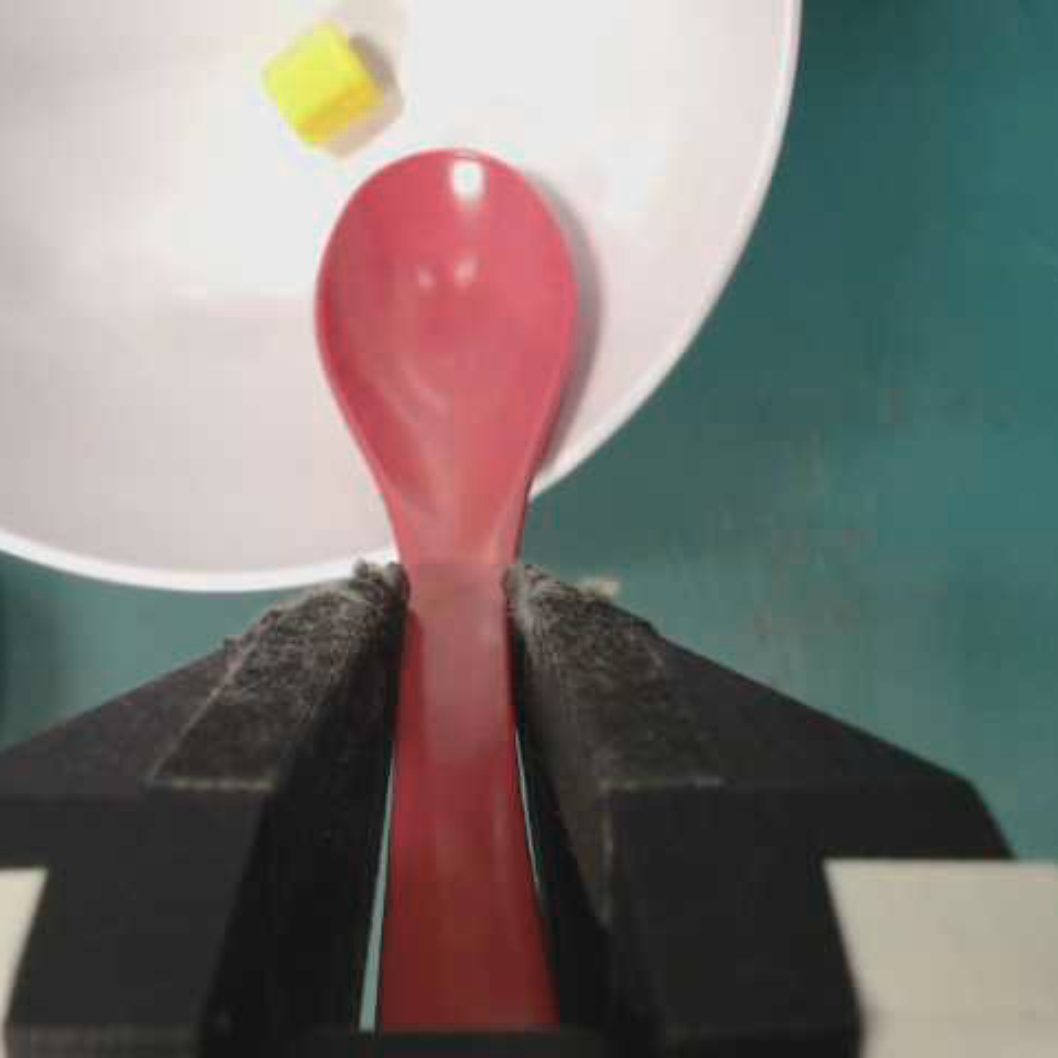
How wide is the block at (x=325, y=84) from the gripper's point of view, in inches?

around 0.6 inches

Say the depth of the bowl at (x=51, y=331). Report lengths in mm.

around 231 millimetres

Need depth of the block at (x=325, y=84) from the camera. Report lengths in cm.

around 23.2 centimetres

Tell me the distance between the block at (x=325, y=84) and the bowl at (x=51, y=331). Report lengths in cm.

around 6.0 centimetres

